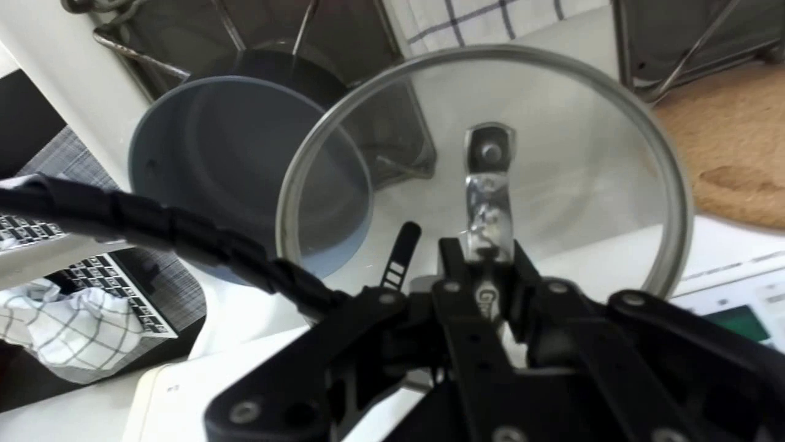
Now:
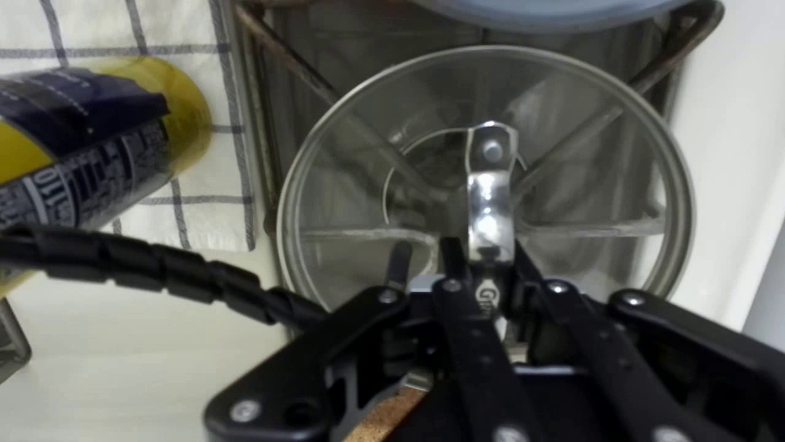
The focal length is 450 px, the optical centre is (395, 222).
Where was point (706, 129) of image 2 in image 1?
out of view
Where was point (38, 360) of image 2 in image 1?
[441, 164]
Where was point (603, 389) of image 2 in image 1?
on the gripper
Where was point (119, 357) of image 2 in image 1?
hidden
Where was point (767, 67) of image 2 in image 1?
out of view
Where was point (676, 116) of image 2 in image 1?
out of view
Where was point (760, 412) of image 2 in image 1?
on the gripper
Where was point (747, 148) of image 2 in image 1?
out of view
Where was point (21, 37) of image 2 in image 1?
out of view
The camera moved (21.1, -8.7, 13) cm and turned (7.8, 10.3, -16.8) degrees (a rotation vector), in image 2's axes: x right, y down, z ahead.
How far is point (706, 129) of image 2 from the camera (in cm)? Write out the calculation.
Same point in image 1: out of view, so can't triangulate
Depth ≈ 24.0 cm
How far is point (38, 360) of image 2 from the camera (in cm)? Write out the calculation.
Same point in image 1: (441, 164)
Lens distortion: small
Corrected for the turn = (441, 164) rotated by (-7.8, -10.3, 16.8) degrees = (367, 229)
Parallax in x = 367 - 38 = 329 px
Pixels from centre = 367 - 395 = -28 px
Depth = (focal length × move right - pixels from centre × move ahead) / parallax = (450 × 21.1 - (-28) × 13) / 329 = (9495 - (-364)) / 329 = 9859 / 329 = 30.0 cm
